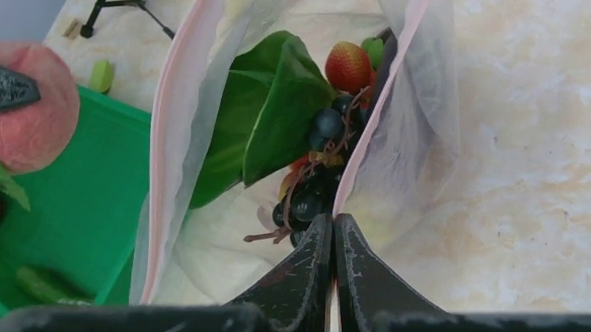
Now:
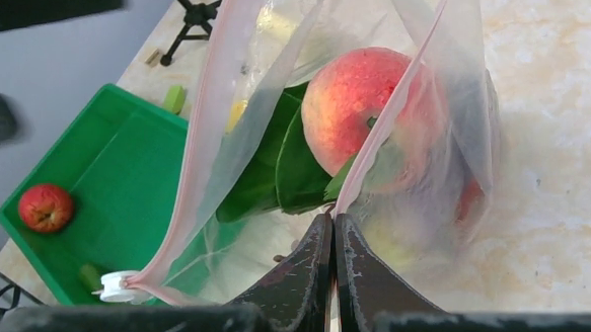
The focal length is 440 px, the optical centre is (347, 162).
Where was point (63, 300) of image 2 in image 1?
out of view
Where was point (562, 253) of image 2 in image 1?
[522, 211]
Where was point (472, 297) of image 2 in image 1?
[436, 263]
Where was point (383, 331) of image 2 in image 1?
on the gripper
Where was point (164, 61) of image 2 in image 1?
[85, 32]
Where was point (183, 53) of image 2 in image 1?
[105, 22]
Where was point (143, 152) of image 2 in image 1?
[73, 137]
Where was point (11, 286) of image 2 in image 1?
out of view
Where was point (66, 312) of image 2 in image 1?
on the gripper
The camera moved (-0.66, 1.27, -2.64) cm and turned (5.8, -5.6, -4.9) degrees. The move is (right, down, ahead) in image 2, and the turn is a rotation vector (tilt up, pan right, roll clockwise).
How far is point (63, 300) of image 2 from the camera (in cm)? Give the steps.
In image 1: out of view, so can't triangulate
Depth by eye ~ 47.3 cm
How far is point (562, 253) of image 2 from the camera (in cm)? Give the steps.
In image 1: (522, 211)
Lens distortion: small
With the camera's turn undone = (522, 211) rotated by (-5.8, 5.6, 4.9) degrees = (571, 278)
Disparity in y = 278 - 253 = 25 px
Pixels from centre = 278 - 162 = 116 px
Depth = (focal length * move down - pixels from centre * move ahead) / disparity = (440 * 1.27 - 116 * (-2.64)) / 25 = (558.8 - (-306.24)) / 25 = 865.04 / 25 = 34.6 cm
